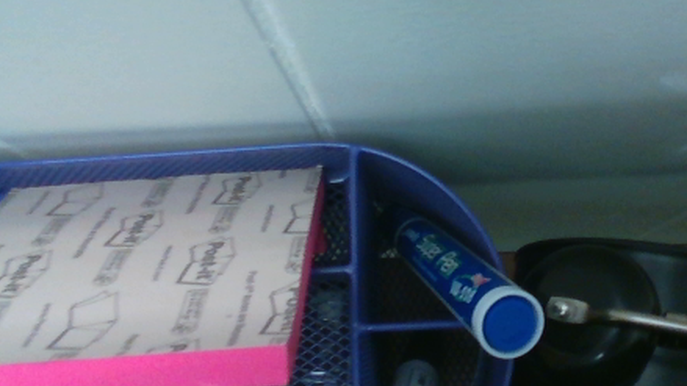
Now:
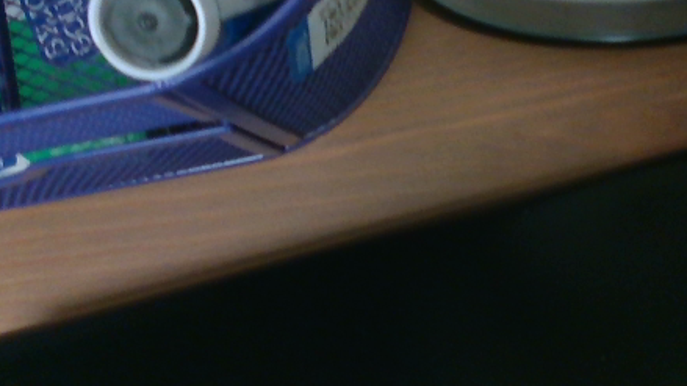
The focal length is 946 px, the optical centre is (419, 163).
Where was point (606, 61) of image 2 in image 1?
out of view
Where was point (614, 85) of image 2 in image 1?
out of view
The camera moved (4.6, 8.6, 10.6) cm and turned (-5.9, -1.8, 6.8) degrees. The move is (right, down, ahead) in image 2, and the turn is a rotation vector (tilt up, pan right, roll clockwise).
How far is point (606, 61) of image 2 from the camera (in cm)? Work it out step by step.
Match in image 1: out of view, so can't triangulate
Estimated depth: about 25.8 cm
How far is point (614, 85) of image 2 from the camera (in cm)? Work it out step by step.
Match in image 1: out of view, so can't triangulate
Estimated depth: about 25.7 cm
